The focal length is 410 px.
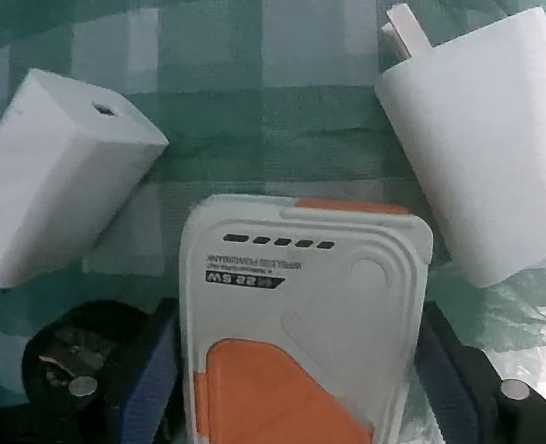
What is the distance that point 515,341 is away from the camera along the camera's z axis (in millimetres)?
102

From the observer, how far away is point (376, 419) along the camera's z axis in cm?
9.4

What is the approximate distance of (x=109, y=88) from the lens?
0.109 metres

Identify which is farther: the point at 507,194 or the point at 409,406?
the point at 409,406

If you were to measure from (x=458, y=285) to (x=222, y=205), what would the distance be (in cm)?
6.6

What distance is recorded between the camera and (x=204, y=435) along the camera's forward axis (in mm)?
102

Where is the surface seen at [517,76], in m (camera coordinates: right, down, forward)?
(0.048, -0.028, 0.067)

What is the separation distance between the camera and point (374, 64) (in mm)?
97

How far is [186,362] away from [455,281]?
0.075 meters

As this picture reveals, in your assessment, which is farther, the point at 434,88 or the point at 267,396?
the point at 267,396

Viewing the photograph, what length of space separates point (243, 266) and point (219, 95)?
0.046 metres

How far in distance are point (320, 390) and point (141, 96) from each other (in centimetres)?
9.2

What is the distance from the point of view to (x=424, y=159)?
76 mm

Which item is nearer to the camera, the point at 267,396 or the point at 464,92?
the point at 464,92

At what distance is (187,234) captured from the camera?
0.311 ft

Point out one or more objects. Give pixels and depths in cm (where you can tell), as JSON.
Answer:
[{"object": "white plug adapter", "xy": [502, 146], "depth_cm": 6.9}, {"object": "white-and-orange power bank", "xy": [304, 339], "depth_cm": 9.4}, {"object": "white block charger", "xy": [55, 187]}]

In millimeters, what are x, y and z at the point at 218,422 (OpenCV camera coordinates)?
(-15, 54, 100)

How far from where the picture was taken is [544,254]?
0.235ft
